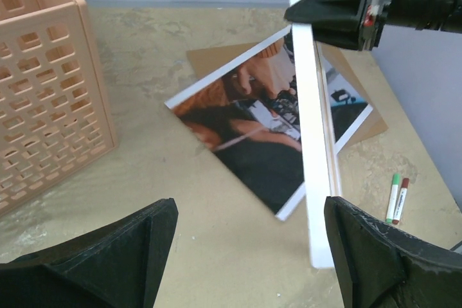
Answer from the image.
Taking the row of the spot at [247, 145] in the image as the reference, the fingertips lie below it.
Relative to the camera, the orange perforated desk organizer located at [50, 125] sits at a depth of 292 mm.
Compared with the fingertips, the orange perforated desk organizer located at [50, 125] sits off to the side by 222 mm to the left.
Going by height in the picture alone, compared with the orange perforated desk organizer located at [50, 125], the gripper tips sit lower.
